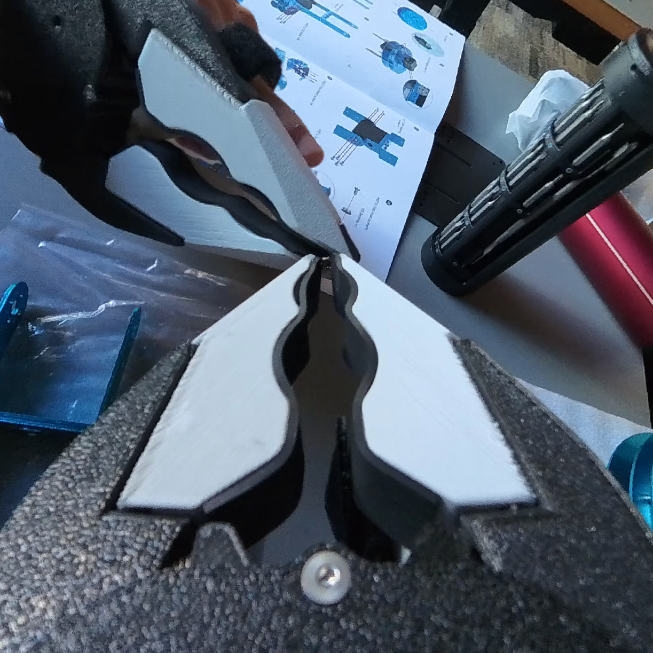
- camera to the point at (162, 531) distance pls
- approx. 0.062 metres
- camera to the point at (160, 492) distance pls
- approx. 0.067 metres
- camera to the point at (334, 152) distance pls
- approx. 0.339 metres
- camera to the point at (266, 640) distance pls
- approx. 0.048 metres
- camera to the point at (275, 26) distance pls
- approx. 0.366 metres
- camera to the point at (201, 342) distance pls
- approx. 0.096 metres
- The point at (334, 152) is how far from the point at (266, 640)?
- approx. 0.339 metres
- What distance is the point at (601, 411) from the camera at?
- approx. 0.330 metres
